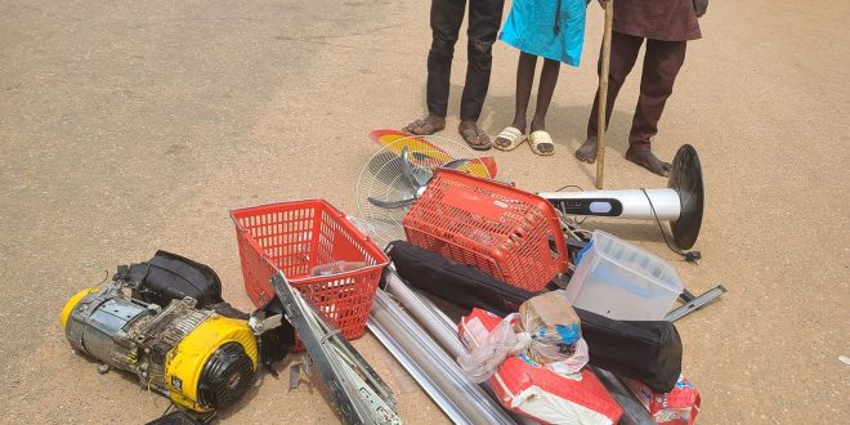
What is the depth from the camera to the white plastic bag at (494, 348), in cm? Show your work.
Edges: (459, 364), (518, 314)
Actual span across the line of sight ≈ 27.4 cm
Span in pixels = √((518 - 459)² + (364 - 314)²) = 77 px
Focal length ≈ 650 px
Depth = focal length × actual span / span in pixels = 650 × 27.4 / 77 = 231.3 cm
